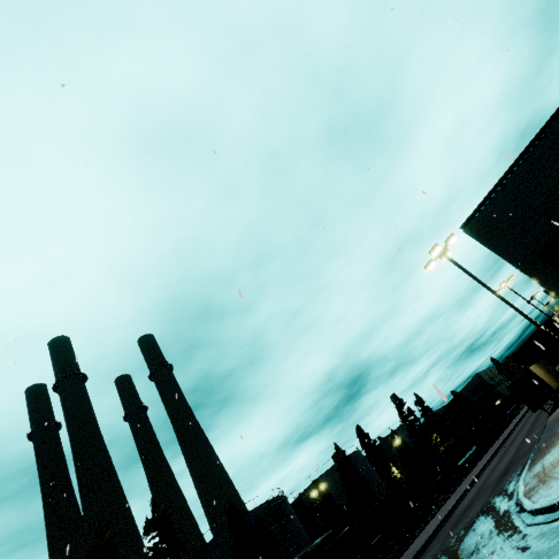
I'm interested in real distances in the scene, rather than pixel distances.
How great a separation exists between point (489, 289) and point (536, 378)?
1919cm

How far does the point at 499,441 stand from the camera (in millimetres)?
56443

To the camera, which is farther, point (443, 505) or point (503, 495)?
point (443, 505)

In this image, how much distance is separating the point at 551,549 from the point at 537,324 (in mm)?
9679

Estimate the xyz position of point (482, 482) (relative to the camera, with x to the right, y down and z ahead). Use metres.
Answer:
(18.42, 17.93, 33.17)

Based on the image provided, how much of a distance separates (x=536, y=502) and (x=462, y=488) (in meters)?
32.5

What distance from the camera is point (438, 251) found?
19.1m

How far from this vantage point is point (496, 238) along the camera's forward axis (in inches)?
517

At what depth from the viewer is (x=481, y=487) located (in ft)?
102

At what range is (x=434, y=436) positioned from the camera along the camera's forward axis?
257 ft

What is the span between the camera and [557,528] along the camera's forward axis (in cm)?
1054

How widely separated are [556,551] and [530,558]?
133cm

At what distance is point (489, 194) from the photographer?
1342 centimetres

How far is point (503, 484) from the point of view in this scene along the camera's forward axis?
913 inches

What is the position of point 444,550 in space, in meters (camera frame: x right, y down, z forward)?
(9.53, 15.19, 21.43)

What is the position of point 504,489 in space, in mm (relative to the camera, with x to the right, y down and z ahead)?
(13289, 12103, 21578)

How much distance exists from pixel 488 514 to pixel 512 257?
15096mm

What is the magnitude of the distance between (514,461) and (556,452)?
1280cm

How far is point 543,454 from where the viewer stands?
61.5 feet
